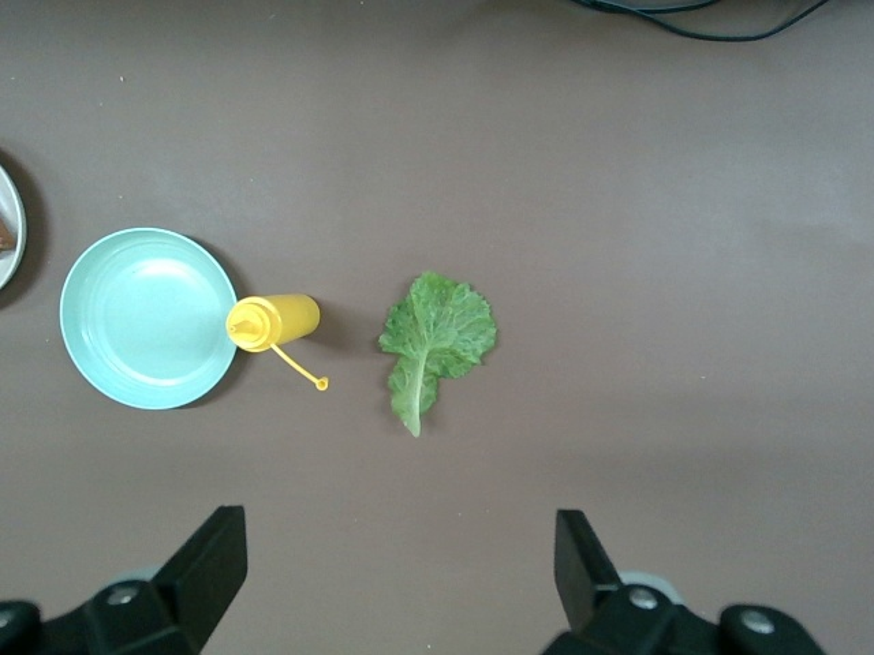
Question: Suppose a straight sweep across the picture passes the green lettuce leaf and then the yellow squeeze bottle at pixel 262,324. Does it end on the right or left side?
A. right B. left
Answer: B

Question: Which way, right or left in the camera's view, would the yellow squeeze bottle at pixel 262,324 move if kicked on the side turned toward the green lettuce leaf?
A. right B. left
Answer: B

